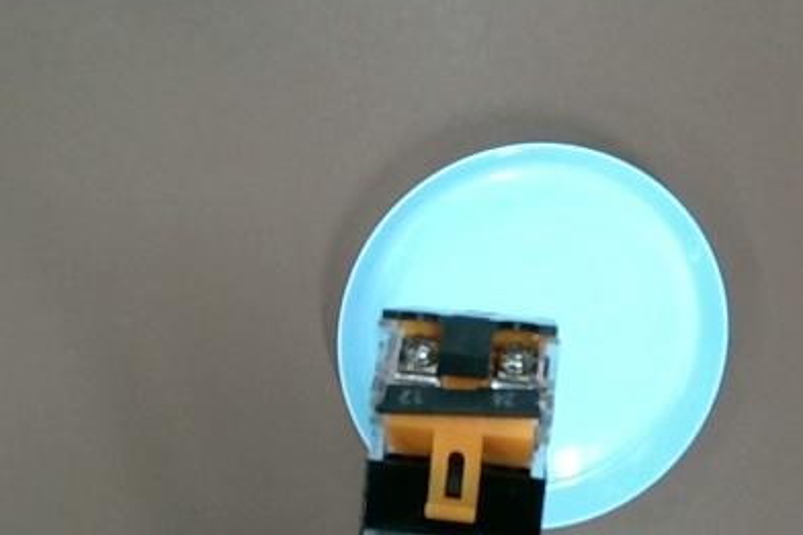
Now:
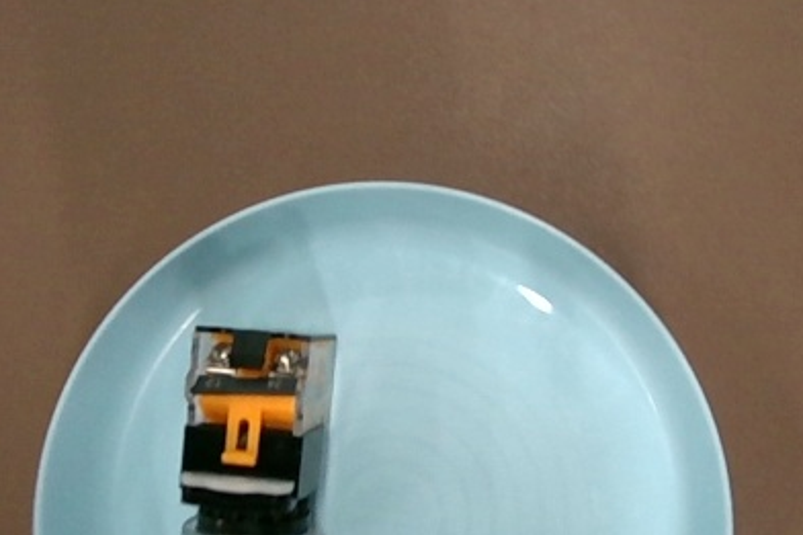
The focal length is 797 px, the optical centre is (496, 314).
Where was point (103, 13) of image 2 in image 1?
[307, 38]
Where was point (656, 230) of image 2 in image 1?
[670, 151]
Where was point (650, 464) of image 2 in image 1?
[676, 289]
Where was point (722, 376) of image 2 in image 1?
[711, 233]
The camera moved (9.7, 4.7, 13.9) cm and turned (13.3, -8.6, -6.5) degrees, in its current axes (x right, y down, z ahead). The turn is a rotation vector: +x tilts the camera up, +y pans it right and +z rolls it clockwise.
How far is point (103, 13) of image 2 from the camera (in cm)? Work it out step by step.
In image 1: (307, 38)
Lens distortion: small
Corrected for the turn = (307, 38) rotated by (-13.3, 8.6, 6.5) degrees = (456, 225)
Parallax in x = 456 − 103 = 353 px
Pixels from centre = 456 − 496 = -40 px
Depth = (focal length × move right − pixels from centre × move ahead) / parallax = (797 × 9.7 − (-40) × 13.9) / 353 = (7730.9 − (-556)) / 353 = 8286.9 / 353 = 23.5 cm
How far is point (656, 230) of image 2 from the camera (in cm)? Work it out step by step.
In image 1: (670, 151)
Lens distortion: small
Corrected for the turn = (670, 151) rotated by (-13.3, 8.6, 6.5) degrees = (804, 363)
Parallax in x = 804 − 656 = 148 px
Pixels from centre = 804 − 496 = 308 px
Depth = (focal length × move right − pixels from centre × move ahead) / parallax = (797 × 9.7 − 308 × 13.9) / 148 = (7730.9 − 4281.2) / 148 = 3449.7 / 148 = 23.3 cm
